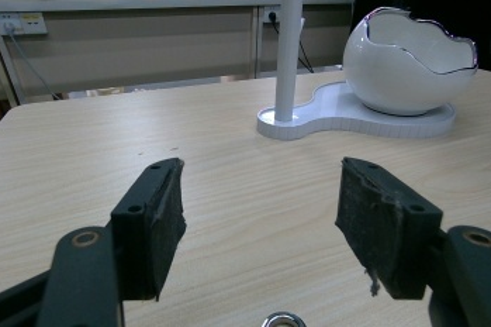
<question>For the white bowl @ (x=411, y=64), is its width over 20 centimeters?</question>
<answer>no</answer>
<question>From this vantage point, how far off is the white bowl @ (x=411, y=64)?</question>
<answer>It's about 30 centimeters away.</answer>
